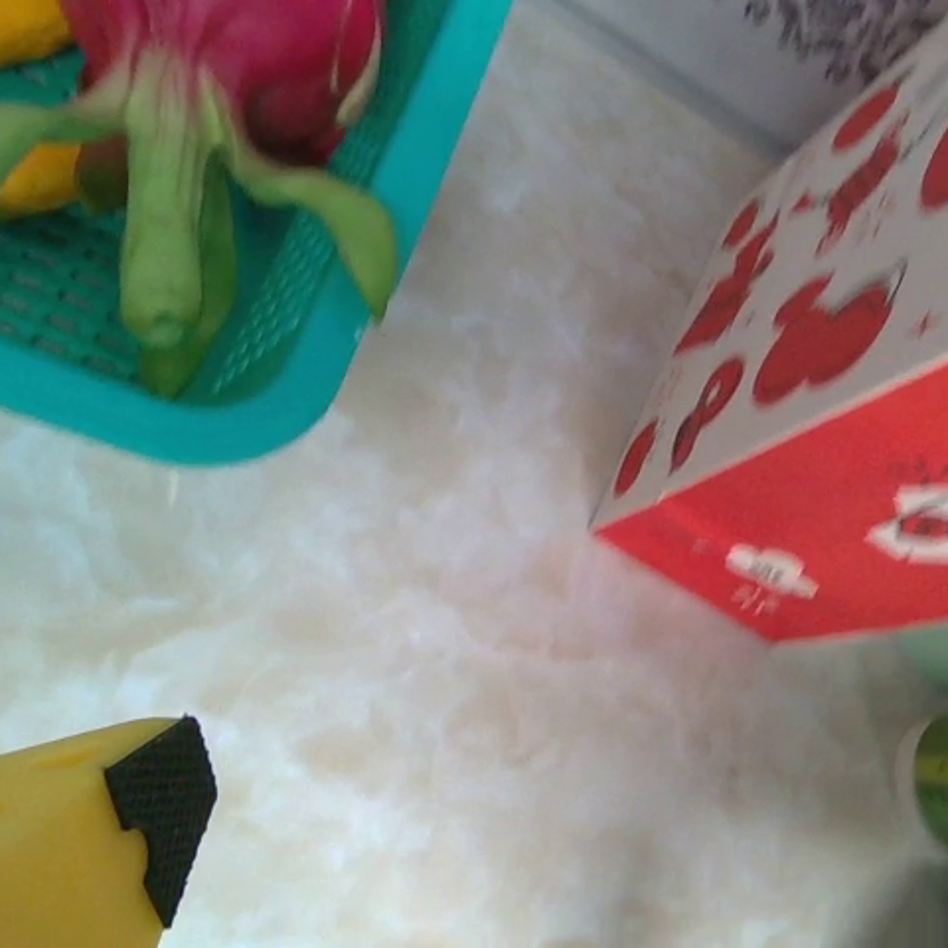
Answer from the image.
Robot, how far are your fingertips from the teal basket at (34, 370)? No need to be exact.
Around 145 mm to the teal basket.

